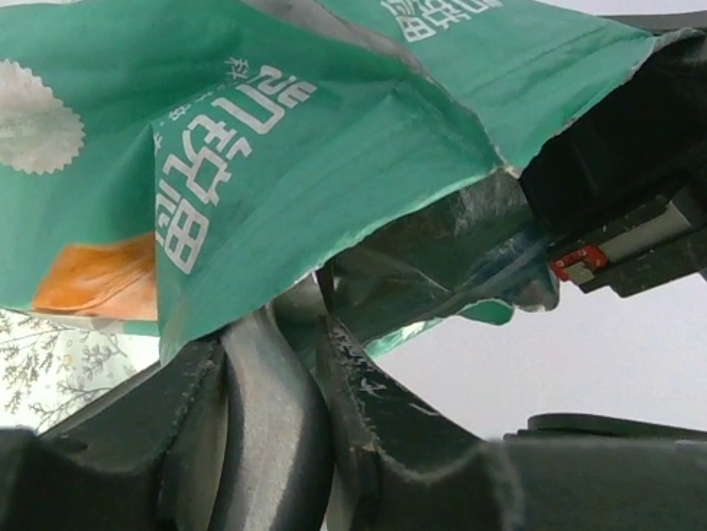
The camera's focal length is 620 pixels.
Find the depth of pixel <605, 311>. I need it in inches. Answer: Roughly 28.7 in.
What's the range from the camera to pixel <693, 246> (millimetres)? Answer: Pixel <693, 246> sits about 167 mm away.
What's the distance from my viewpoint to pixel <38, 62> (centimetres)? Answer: About 15.3 cm.
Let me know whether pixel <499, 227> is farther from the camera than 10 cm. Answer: yes
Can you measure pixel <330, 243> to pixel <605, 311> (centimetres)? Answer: I'd say 67.3 cm.
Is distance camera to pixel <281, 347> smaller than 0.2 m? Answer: yes
